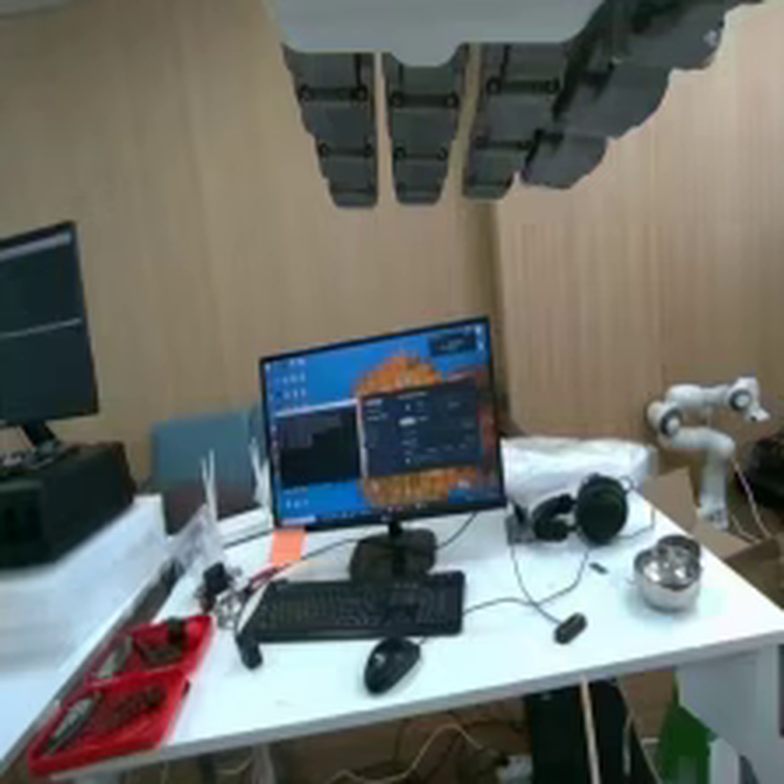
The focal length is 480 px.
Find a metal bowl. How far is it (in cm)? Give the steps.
Position in the image: (670, 572)
Endpoints: (635, 579), (698, 579)
Size in the image = 698 - 635 = 63 px
Actual size ~ 10.3 cm
Distance = focal length * actual size / size in the image = 480 * 10.3 / 63 = 78.5 cm
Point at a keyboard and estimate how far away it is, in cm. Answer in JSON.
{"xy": [355, 607], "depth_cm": 95.4}
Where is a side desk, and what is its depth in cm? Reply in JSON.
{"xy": [491, 656], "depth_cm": 79.1}
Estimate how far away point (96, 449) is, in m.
1.187
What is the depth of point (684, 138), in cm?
246.3
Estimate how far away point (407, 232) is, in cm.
260.6
